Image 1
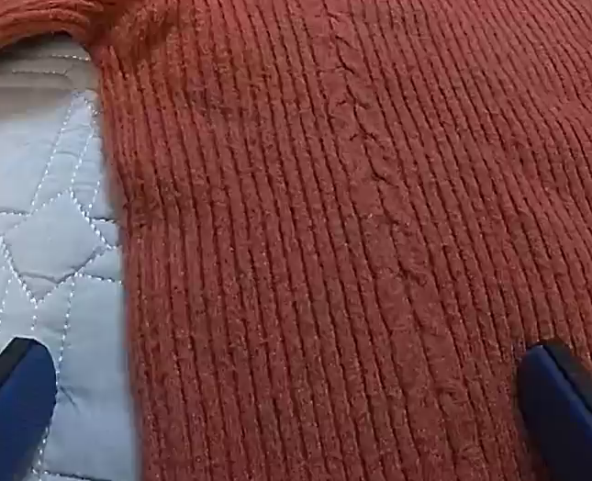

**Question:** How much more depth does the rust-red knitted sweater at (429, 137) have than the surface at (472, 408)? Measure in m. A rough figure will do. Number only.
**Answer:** 0.04

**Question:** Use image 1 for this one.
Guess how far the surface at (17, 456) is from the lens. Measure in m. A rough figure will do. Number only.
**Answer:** 0.09

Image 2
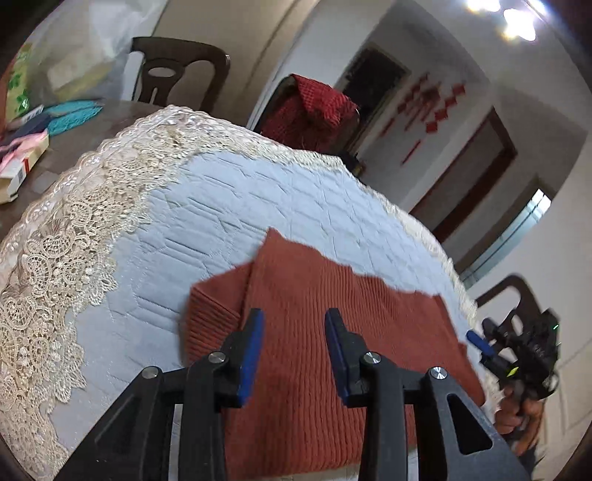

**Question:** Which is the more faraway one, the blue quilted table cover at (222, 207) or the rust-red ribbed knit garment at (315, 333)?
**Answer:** blue quilted table cover

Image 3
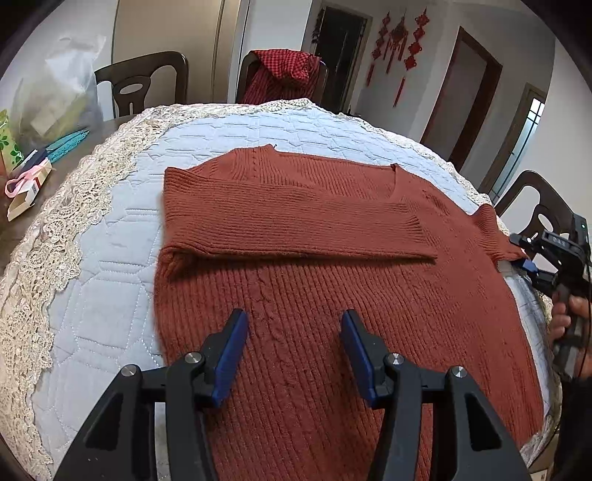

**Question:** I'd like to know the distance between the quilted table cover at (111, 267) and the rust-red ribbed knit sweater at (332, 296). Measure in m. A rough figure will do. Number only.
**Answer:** 0.16

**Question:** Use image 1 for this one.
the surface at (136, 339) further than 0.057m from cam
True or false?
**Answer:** True

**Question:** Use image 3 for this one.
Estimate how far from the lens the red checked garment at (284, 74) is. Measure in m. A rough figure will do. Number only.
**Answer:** 0.71

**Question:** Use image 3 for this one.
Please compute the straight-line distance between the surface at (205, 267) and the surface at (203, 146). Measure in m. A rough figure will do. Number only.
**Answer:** 0.21

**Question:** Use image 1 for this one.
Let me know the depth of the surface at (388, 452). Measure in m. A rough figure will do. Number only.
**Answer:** 0.10

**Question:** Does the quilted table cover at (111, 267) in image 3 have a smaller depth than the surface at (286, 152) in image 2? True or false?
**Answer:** True

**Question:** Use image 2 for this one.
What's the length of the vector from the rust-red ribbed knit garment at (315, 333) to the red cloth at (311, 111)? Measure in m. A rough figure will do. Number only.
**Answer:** 0.87

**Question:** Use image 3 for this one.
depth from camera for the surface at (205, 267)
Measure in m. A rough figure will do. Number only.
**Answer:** 0.13

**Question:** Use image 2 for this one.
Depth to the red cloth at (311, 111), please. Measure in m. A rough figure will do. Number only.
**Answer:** 0.77

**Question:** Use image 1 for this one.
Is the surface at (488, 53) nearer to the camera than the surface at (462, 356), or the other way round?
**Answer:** surface at (462, 356)

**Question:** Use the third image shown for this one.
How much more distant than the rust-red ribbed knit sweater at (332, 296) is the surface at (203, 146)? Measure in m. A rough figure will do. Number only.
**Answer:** 0.12

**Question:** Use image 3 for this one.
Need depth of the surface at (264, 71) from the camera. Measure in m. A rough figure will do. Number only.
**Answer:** 0.73

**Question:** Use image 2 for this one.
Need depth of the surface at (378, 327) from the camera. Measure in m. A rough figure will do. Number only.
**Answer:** 0.21

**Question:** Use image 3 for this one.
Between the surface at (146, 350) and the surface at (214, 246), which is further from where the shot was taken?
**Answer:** surface at (214, 246)

